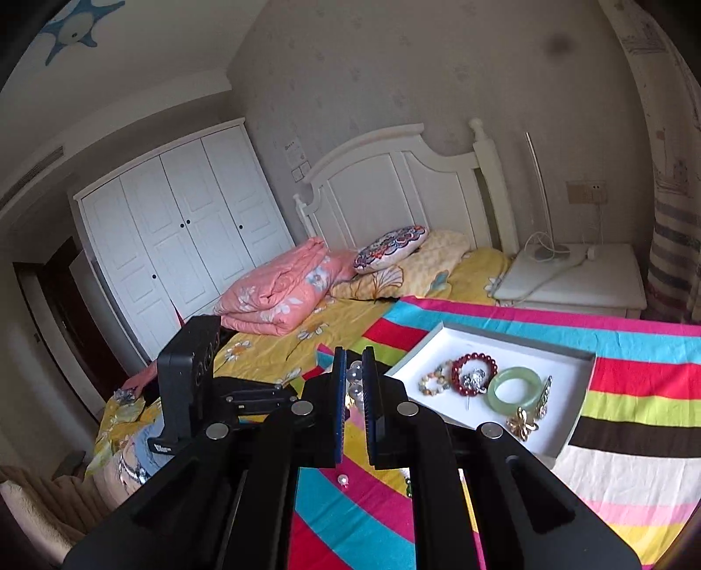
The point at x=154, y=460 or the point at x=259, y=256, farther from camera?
point at x=259, y=256
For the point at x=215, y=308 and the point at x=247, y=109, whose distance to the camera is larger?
point at x=247, y=109
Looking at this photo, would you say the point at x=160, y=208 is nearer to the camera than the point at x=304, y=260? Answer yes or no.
No
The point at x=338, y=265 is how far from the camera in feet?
4.7
